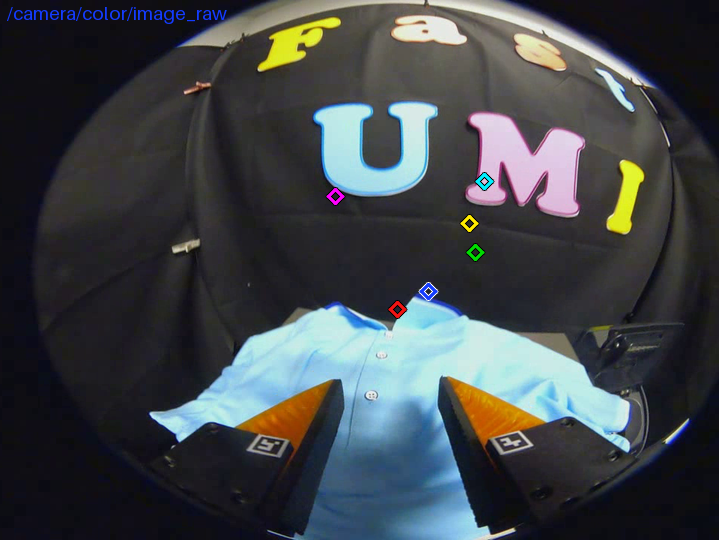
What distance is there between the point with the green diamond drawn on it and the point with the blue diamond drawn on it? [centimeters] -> 20.1
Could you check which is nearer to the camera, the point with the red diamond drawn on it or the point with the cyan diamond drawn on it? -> point with the cyan diamond drawn on it
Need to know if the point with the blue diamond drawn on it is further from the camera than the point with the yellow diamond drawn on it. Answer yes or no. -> yes
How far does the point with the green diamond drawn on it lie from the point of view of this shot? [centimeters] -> 63.5
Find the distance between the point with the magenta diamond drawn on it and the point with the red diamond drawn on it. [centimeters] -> 45.3
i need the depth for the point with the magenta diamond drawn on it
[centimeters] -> 67.0
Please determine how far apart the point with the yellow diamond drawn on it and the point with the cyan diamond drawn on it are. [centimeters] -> 14.4
